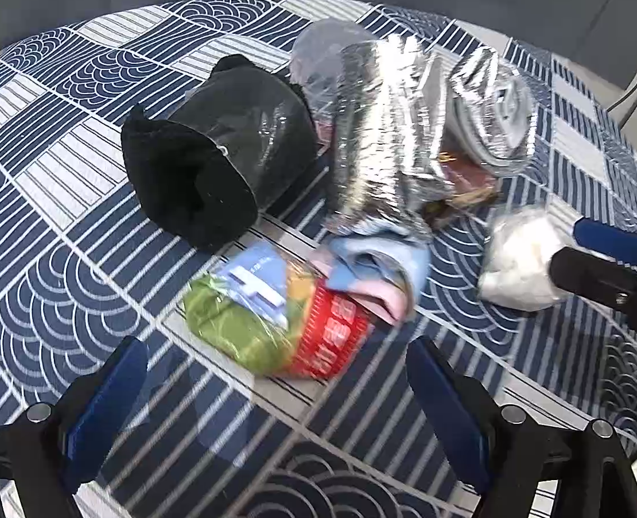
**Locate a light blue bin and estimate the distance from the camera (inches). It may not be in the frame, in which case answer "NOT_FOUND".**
NOT_FOUND

**Estimate the real-world distance between the green-and-red wrapper at x=278, y=322 and the surface at x=542, y=298. Report lengths in inches. Digits only. It may not be in the frame, in which case answer "NOT_FOUND".**
5.0

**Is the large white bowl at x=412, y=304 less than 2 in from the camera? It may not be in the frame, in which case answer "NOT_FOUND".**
NOT_FOUND

